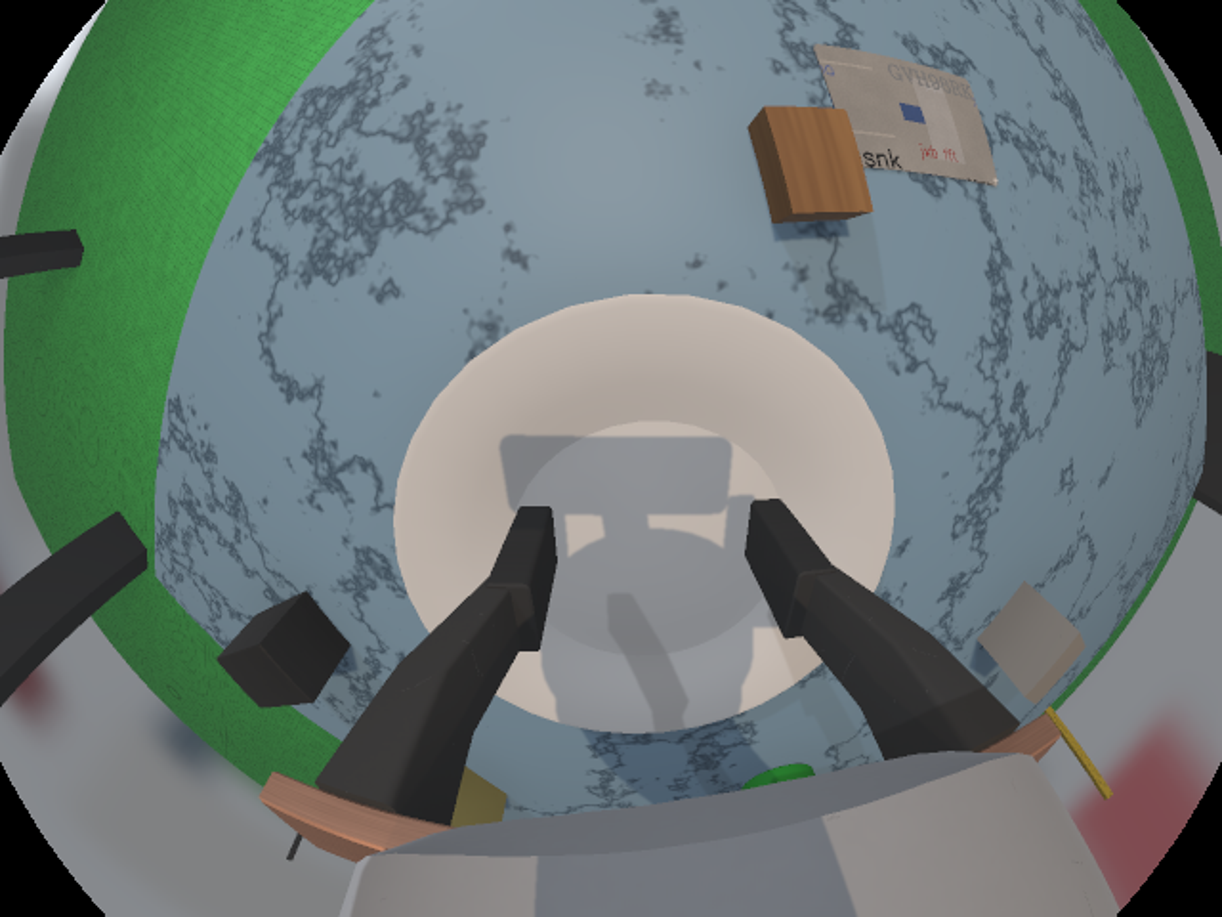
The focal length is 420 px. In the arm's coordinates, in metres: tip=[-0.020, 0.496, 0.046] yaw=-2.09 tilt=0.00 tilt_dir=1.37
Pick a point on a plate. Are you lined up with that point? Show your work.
Plate: pixel (644, 501)
Where the gripper would land: (646, 495)
Error right in the picture: about -0.001 m
Error up in the picture: about -0.003 m
Picture right, in the arm's axes = (cos(yaw), sin(yaw)) = (cos(-2.09), sin(-2.09)) = (-0.496, -0.868)
Picture up, in the arm's axes = (-sin(yaw), cos(yaw)) = (0.868, -0.496)
Move = error right * picture right + error up * picture up = -0.001 * (-0.496, -0.868) + (-0.003) * (0.868, -0.496) = (-0.002, 0.002) m
Target = tip + move = (-0.020, 0.496) + (-0.002, 0.002) = (-0.022, 0.498) m
Length of the move = sqrt((-0.002)^2 + 0.002^2) = 0.003 m
Lined up (within 0.02 m)? 0.003 < 0.02, so yes
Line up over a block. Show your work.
Block: pixel (810, 165)
Where the gripper would land: (646, 495)
Error right in the picture: about 0.050 m
Error up in the picture: about 0.109 m
Picture right, in the arm's axes = (cos(yaw), sin(yaw)) = (cos(-2.09), sin(-2.09)) = (-0.496, -0.868)
Picture up, in the arm's axes = (-sin(yaw), cos(yaw)) = (0.868, -0.496)
Move = error right * picture right + error up * picture up = 0.050 * (-0.496, -0.868) + 0.109 * (0.868, -0.496) = (0.070, -0.097) m
Target = tip + move = (-0.020, 0.496) + (0.070, -0.097) = (0.050, 0.399) m
Length of the move = sqrt(0.070^2 + (-0.097)^2) = 0.120 m
Lined up to begin with (within 0.02 m)? 0.120 >= 0.02, so no
